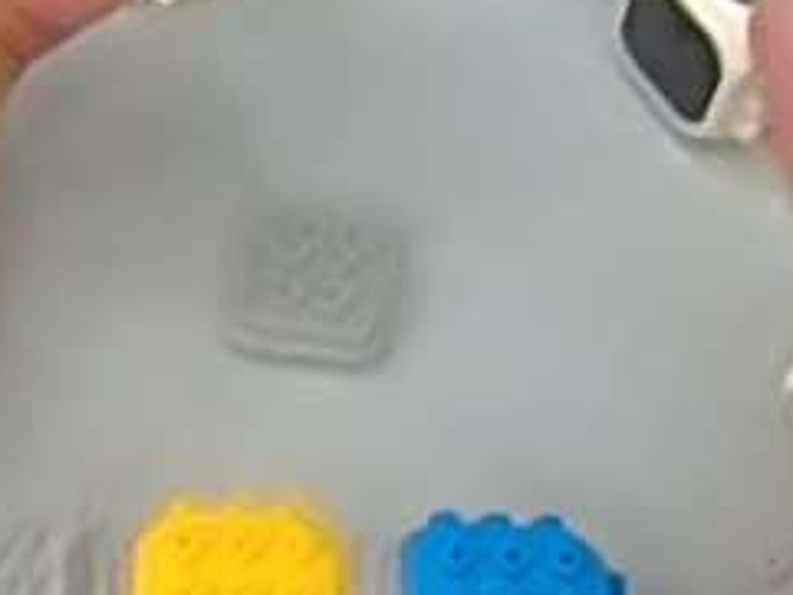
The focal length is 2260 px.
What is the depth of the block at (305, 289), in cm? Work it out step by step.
Edges: (229, 289), (404, 289)
True span ≈ 3.0 cm
Apparent span = 404 - 229 = 175 px
Depth = focal length * true span / apparent span = 2260 * 3.0 / 175 = 38.7 cm
